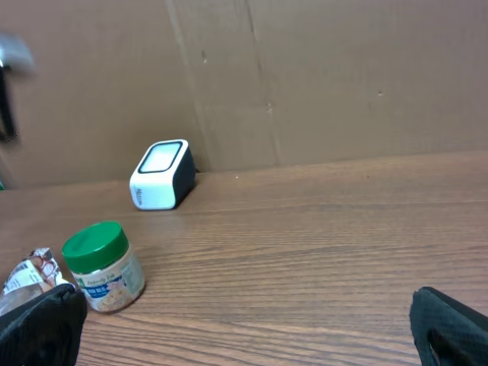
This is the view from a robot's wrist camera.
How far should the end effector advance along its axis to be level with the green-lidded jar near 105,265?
around 8.2 inches

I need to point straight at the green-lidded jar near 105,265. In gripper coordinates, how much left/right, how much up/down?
left 6.3 inches, then down 6.1 inches

